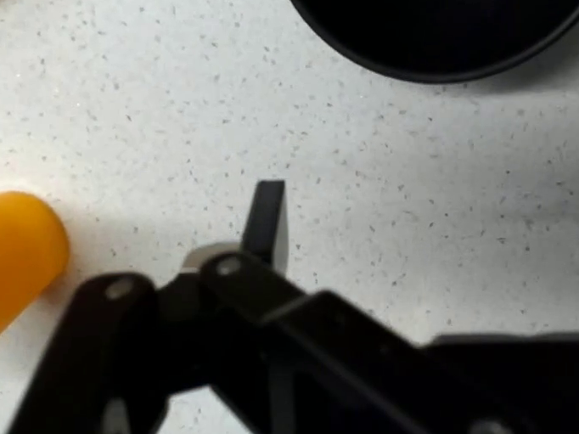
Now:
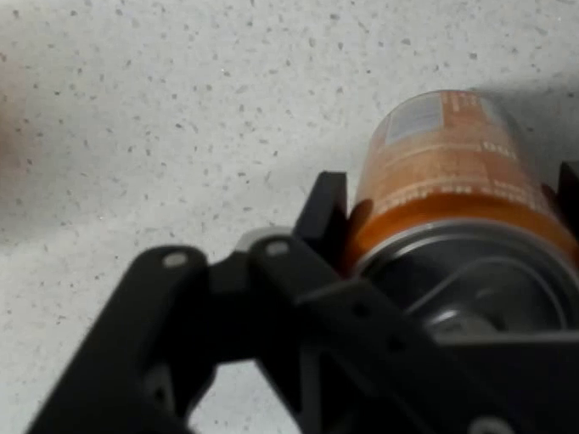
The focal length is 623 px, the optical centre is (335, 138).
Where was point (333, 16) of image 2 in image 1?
hidden
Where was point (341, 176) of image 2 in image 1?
on the gripper
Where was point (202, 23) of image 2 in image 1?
hidden
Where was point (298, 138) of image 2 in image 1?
hidden
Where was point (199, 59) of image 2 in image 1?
hidden
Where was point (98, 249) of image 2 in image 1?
hidden
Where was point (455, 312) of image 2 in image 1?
out of view
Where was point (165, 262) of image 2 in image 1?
on the gripper
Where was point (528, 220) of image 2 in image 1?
moved
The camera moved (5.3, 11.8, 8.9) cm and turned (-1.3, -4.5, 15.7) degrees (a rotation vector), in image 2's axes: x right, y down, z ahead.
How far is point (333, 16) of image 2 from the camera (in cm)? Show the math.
Same point in image 1: hidden, so can't triangulate
Estimated depth ≈ 22.5 cm
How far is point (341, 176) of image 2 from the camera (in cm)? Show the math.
Same point in image 1: it moves with the camera, so can't triangulate
Estimated depth ≈ 15.4 cm
